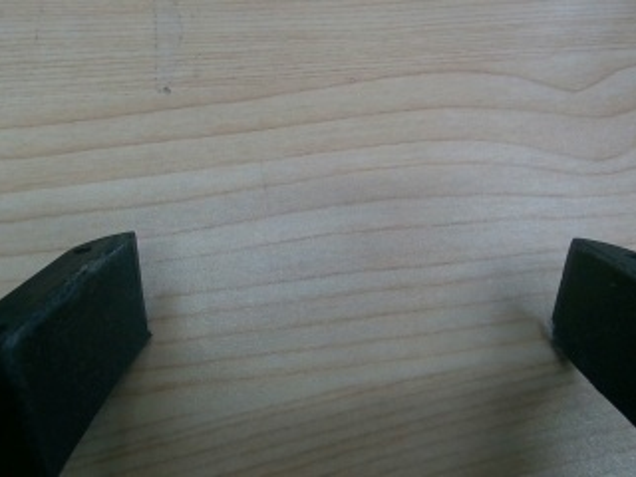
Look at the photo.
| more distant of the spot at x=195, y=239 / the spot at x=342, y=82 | The spot at x=342, y=82 |
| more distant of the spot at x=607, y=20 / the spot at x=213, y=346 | The spot at x=607, y=20 |
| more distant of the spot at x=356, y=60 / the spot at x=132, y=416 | The spot at x=356, y=60 |
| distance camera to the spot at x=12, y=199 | 4.3 inches |
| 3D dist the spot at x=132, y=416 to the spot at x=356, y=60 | 4.5 inches |
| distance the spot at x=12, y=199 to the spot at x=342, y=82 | 3.7 inches |
